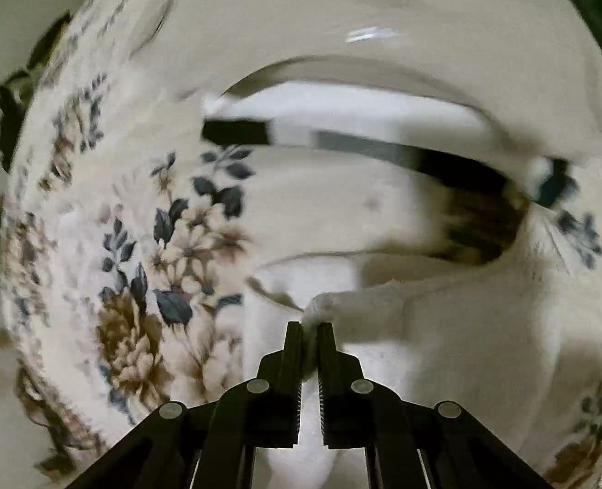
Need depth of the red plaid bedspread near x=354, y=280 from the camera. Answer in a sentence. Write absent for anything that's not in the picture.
absent
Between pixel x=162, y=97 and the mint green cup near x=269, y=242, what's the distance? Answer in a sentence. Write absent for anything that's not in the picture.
absent
